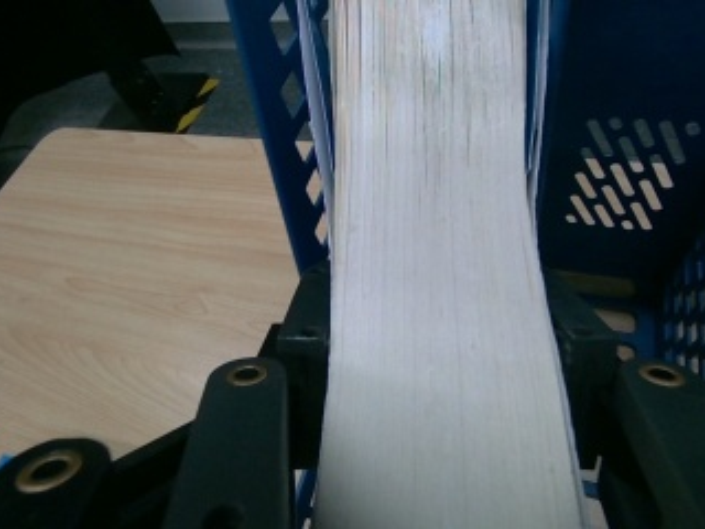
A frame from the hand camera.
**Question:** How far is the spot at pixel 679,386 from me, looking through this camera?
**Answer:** 64 mm.

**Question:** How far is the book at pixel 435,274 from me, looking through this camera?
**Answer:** 81 mm.

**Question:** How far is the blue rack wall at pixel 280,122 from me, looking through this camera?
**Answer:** 159 mm.

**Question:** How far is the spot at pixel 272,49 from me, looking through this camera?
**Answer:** 147 mm.

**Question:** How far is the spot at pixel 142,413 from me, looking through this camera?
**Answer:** 356 mm.

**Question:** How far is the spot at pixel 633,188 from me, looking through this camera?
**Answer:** 249 mm.

